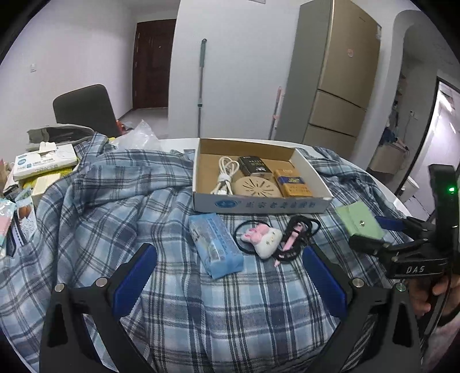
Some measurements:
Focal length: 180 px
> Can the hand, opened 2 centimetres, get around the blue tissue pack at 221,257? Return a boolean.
false
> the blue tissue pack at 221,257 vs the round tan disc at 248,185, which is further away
I think the round tan disc.
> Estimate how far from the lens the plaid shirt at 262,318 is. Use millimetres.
The depth is 150 millimetres.
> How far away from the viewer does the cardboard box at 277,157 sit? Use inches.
It's roughly 16.4 inches from the lens.
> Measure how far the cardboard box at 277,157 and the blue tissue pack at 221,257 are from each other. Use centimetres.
Best guess: 30.9 centimetres.
